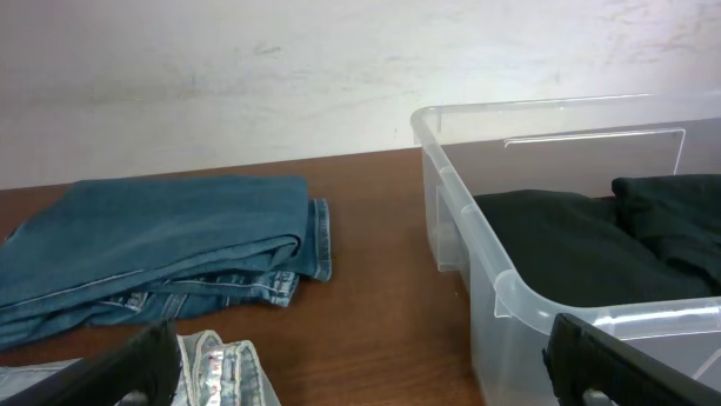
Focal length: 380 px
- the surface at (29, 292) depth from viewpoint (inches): 11.8
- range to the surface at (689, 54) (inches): 24.5
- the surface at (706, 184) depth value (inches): 12.6
